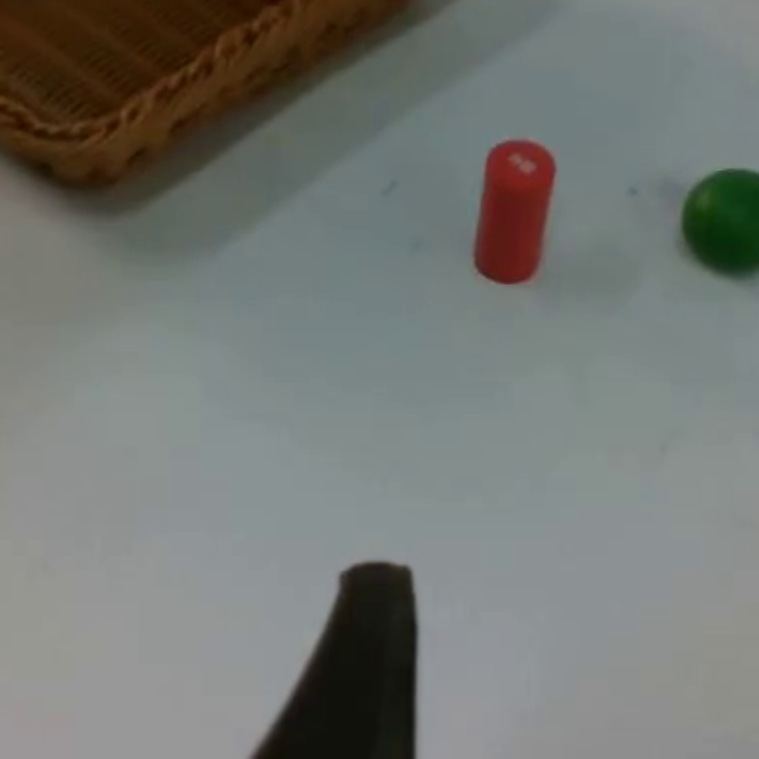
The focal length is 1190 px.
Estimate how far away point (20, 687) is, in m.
0.405
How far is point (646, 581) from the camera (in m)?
0.433
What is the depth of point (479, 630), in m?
0.419
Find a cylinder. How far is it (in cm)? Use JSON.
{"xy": [520, 169], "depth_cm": 48.5}
